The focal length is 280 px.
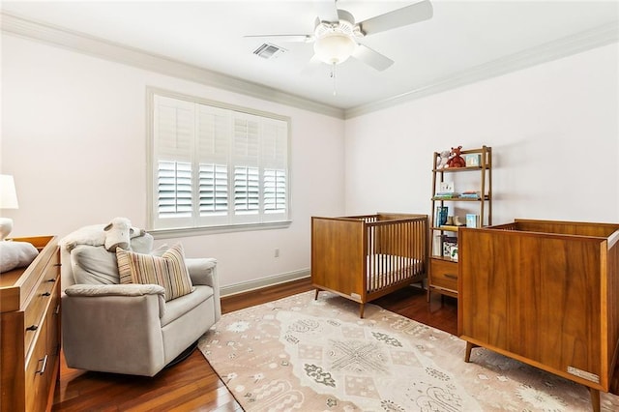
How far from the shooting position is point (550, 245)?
5.45 feet

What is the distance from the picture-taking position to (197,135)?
10.2 ft

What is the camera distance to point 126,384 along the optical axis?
1814 millimetres

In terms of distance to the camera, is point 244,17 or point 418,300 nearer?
point 244,17

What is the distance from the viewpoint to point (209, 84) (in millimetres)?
3184

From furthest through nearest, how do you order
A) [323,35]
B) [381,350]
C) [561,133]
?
1. [561,133]
2. [381,350]
3. [323,35]

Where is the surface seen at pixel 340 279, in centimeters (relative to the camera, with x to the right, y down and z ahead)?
(33, 76, 296)

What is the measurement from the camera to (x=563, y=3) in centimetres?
205

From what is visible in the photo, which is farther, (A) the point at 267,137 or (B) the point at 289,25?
(A) the point at 267,137

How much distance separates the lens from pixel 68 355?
179 centimetres

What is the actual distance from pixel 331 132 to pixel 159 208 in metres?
2.67

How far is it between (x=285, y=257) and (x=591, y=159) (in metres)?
3.32

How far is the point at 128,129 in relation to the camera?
2713mm

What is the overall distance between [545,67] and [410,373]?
297cm

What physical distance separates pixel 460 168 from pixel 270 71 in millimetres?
2320

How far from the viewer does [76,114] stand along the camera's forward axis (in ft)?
8.09

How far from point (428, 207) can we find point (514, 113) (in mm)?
1299

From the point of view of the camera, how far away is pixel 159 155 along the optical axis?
9.43 feet

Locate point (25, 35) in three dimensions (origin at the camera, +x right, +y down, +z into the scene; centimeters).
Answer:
(-224, -135, 225)

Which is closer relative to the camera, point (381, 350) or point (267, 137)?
point (381, 350)

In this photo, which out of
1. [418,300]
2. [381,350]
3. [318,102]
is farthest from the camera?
[318,102]

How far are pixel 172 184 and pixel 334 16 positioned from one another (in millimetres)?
2182

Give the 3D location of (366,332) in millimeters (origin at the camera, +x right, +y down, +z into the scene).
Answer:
(492, 1097, 2475)
